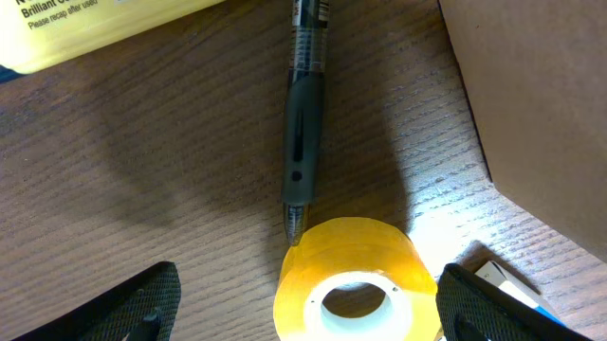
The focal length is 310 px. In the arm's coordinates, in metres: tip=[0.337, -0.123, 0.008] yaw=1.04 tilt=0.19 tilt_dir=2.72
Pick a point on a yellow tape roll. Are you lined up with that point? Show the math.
Yellow tape roll: at (355, 250)
Spot straight below the gripper: (302, 279)
Offset right in the picture ≈ 0.016 m
Offset up in the picture ≈ 0.009 m
Picture right, in the arm's axes = (cos(yaw), sin(yaw)) = (cos(1.04), sin(1.04)) = (0.506, 0.862)
Picture up, in the arm's axes = (-sin(yaw), cos(yaw)) = (-0.862, 0.506)
Move = offset right * picture right + offset up * picture up = 0.016 * (0.506, 0.862) + 0.009 * (-0.862, 0.506) = (0.000, 0.018) m
Target = tip + move = (0.337, -0.123) + (0.000, 0.018) = (0.337, -0.105) m
Distance to move = sqrt(0.000^2 + 0.018^2) = 0.018 m
Lined up (within 0.02 m)? 0.018 < 0.02, so yes
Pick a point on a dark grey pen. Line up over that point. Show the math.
Dark grey pen: at (304, 109)
Spot straight below the gripper: (302, 279)
Offset right in the picture ≈ 0.000 m
Offset up in the picture ≈ 0.051 m
Picture right, in the arm's axes = (cos(yaw), sin(yaw)) = (cos(1.04), sin(1.04)) = (0.506, 0.862)
Picture up, in the arm's axes = (-sin(yaw), cos(yaw)) = (-0.862, 0.506)
Move = offset right * picture right + offset up * picture up = 0.000 * (0.506, 0.862) + 0.051 * (-0.862, 0.506) = (-0.044, 0.026) m
Target = tip + move = (0.337, -0.123) + (-0.044, 0.026) = (0.293, -0.097) m
Distance to move = sqrt((-0.044)^2 + 0.026^2) = 0.051 m
Lined up before the move (within 0.02 m)? 0.051 >= 0.02, so no
